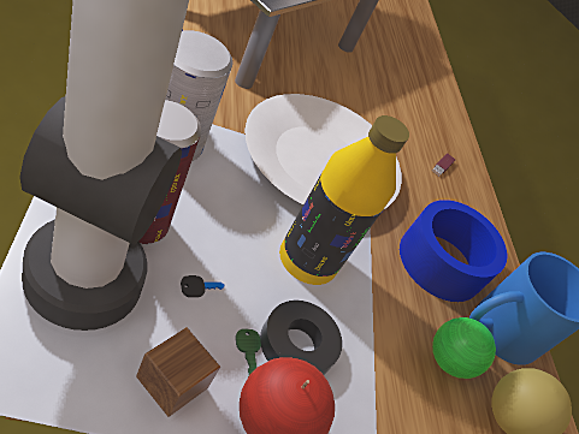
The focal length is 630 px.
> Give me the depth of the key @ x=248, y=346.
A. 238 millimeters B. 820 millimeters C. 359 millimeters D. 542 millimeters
D.
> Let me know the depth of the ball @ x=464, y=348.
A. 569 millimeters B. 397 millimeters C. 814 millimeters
A.
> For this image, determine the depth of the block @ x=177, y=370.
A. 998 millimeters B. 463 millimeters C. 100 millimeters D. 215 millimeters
B.
